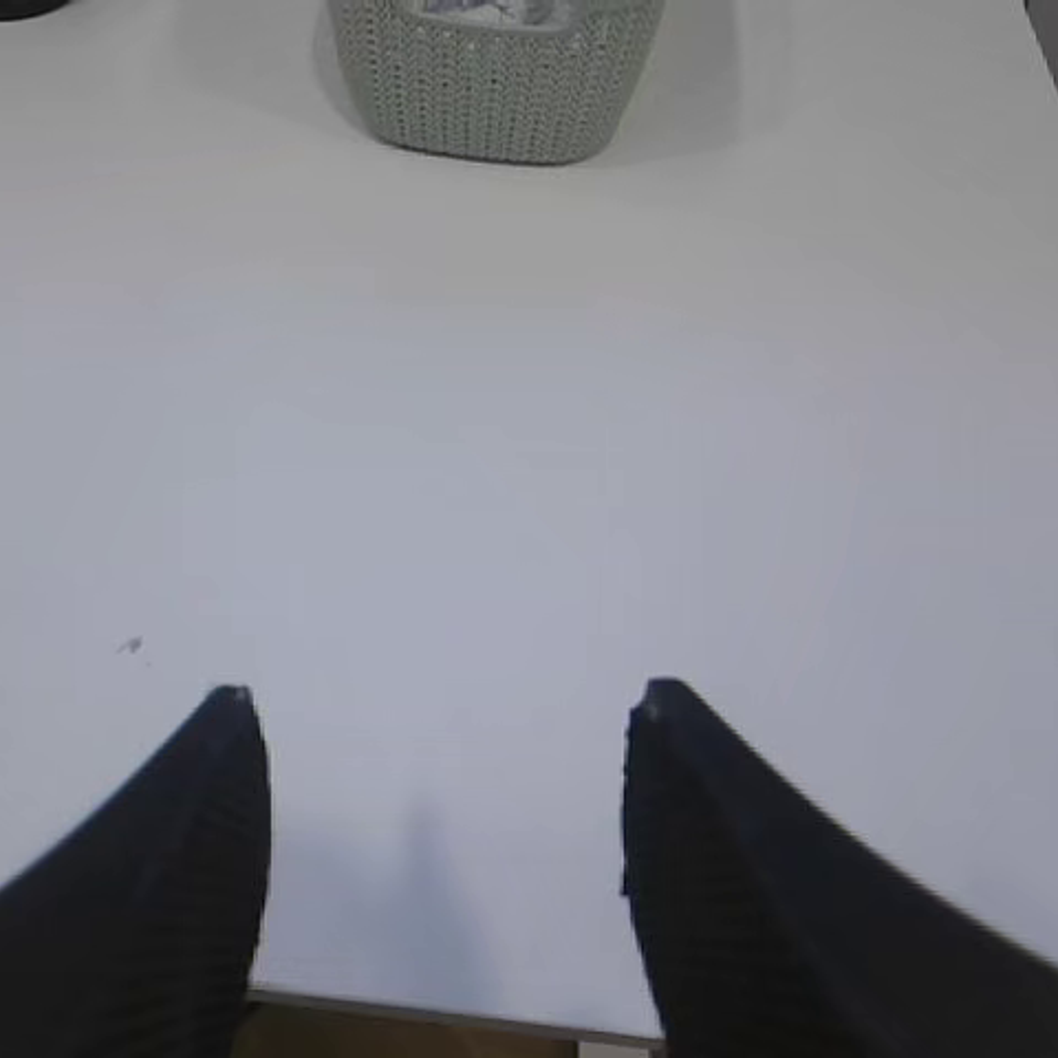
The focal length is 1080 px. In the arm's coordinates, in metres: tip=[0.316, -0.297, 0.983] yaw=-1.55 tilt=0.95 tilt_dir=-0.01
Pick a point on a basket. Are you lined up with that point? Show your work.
Basket: at (441, 87)
Spot straight below the gripper: (396, 957)
Offset right in the image ≈ 0.017 m
Offset up in the image ≈ 0.349 m
Image right, in the arm's axes = (cos(yaw), sin(yaw)) = (cos(-1.55), sin(-1.55)) = (0.021, -1.000)
Image up, in the arm's axes = (-sin(yaw), cos(yaw)) = (1.000, 0.021)
Move = offset right × image right + offset up × image up = 0.017 × (0.021, -1.000) + 0.349 × (1.000, 0.021) = (0.349, -0.010) m
Target = tip + move = (0.316, -0.297) + (0.349, -0.010) = (0.665, -0.307) m
Distance to move = √(0.349² + (-0.010)²) = 0.349 m
Lined up (within 0.02 m)? 0.349 ≥ 0.02, so no
